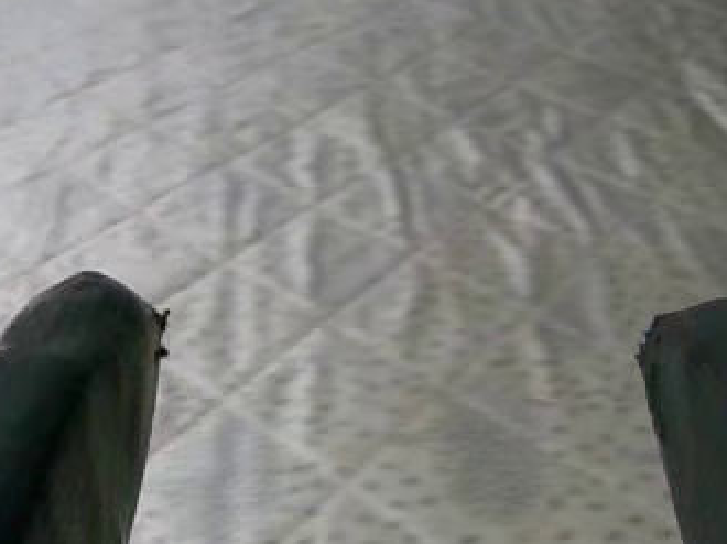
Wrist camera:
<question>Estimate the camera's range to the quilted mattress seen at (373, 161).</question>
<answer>It's roughly 75.8 cm from the lens.</answer>
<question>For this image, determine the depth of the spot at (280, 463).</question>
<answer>About 52.2 cm.</answer>
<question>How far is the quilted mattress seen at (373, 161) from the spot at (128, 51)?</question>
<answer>Roughly 30.4 cm in a straight line.</answer>
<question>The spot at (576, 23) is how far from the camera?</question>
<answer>96.5 cm from the camera.</answer>
